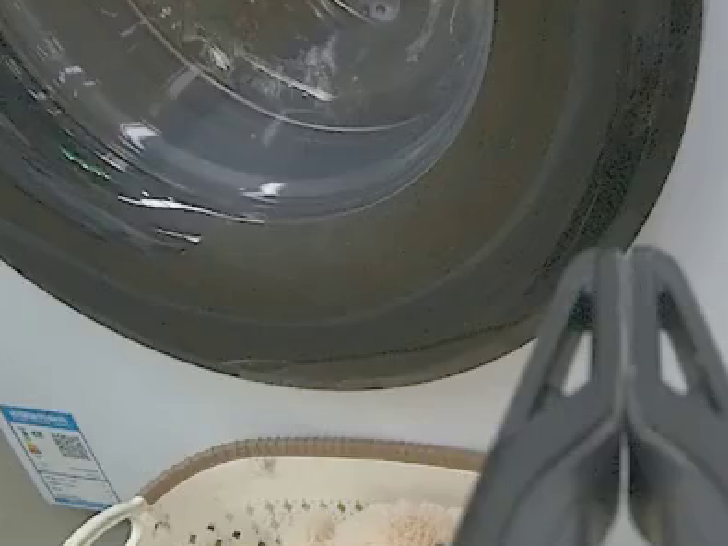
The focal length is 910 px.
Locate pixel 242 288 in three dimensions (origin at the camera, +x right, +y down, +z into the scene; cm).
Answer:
(-6.9, 0.9, 57.5)

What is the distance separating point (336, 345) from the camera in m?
0.558

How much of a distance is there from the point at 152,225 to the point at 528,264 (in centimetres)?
24.1

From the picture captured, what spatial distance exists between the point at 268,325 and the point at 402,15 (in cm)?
20.2

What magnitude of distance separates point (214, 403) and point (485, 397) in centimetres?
21.0

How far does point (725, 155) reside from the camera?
416mm

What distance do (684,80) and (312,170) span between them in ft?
0.882

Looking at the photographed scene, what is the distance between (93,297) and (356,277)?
0.613 feet

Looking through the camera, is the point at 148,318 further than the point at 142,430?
No

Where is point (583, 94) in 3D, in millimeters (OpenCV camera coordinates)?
(100, -83, 407)

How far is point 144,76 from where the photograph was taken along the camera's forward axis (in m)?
0.605

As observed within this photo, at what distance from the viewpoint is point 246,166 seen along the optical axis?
0.590 meters

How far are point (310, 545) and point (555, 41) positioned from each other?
0.360 m

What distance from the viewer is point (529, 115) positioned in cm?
43.6

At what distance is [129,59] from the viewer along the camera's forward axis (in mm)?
604

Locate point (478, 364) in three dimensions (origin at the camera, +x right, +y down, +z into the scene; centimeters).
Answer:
(6.4, 5.2, 51.6)

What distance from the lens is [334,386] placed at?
582 millimetres

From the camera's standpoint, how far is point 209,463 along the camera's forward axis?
67.8 centimetres

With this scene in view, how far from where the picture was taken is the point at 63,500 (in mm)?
868
